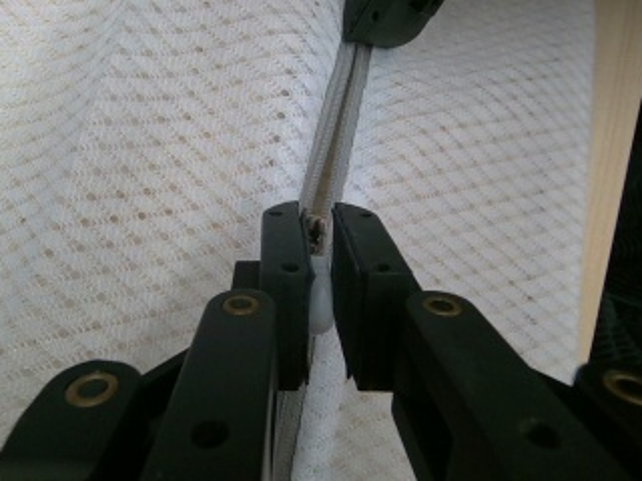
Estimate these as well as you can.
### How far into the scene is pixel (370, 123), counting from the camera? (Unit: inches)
Estimated at 5.6 inches.

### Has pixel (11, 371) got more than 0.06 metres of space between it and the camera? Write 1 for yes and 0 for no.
1

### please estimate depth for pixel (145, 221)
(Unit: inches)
Around 4.7 inches.

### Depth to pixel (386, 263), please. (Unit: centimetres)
Roughly 8.0 centimetres from the viewpoint.

